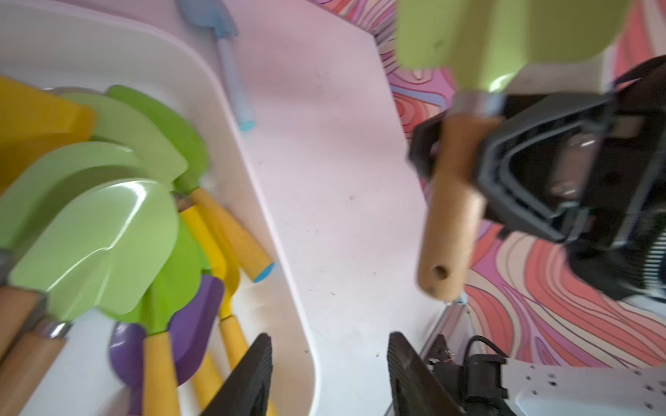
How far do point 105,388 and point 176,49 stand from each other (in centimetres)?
25.9

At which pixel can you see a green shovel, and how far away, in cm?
(451, 219), 11.5 cm

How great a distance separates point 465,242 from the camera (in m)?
0.117

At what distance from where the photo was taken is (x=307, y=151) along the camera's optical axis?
1.279 ft

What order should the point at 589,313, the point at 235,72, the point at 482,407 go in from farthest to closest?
the point at 589,313, the point at 482,407, the point at 235,72

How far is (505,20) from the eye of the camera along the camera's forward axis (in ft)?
0.302

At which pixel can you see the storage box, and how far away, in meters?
(304, 334), 0.240 meters

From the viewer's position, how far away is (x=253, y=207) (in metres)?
0.236

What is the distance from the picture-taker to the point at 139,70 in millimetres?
221

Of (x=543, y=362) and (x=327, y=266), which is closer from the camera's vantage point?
(x=327, y=266)

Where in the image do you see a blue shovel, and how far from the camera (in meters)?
[225, 60], 0.314 meters

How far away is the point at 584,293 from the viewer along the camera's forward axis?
0.549 metres

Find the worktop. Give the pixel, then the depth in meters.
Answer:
[338,179], 0.430 meters

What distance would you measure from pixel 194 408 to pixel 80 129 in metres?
0.238

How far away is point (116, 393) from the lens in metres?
0.185

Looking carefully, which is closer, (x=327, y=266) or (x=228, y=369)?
(x=228, y=369)

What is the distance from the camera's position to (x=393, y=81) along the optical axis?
2.316 ft

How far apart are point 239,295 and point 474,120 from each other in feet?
0.836

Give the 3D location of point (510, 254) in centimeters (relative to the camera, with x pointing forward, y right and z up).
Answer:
(61.8, 43.2, -10.6)

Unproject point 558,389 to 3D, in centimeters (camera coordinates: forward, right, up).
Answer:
(35.3, 31.3, -23.6)

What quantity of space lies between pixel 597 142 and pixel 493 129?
6.8 centimetres
